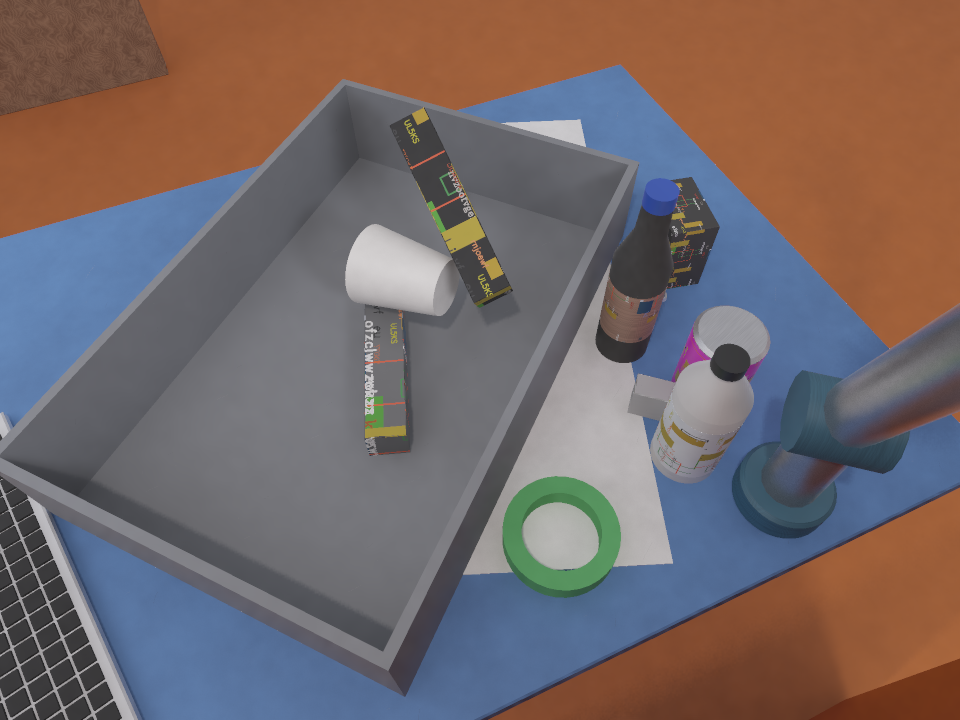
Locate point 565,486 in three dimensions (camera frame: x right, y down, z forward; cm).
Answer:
(8.4, 12.4, 67.5)

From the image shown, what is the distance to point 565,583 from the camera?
62.3 cm

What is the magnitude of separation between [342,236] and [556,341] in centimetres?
36.1

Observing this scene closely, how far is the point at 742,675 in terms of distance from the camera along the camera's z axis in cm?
118.3

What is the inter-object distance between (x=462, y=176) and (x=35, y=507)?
622mm

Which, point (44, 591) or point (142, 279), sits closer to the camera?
point (44, 591)

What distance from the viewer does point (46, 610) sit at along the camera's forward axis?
0.623 m

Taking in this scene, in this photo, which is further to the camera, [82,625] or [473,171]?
[473,171]

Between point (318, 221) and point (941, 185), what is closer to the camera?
point (318, 221)

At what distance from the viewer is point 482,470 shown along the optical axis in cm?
58.3

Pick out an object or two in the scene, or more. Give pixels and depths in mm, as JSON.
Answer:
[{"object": "block", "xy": [650, 396], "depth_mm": 711}, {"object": "bottle", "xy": [638, 277], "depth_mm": 668}]

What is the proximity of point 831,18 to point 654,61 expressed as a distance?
0.669 meters

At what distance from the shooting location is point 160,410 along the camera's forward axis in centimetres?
75.5

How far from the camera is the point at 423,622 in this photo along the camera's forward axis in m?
0.555

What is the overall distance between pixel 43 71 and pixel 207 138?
1.742ft

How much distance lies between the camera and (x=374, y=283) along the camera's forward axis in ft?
2.359

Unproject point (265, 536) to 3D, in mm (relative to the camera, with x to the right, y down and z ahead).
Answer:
(-210, 172, 674)

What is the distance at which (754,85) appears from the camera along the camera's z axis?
211.3 cm
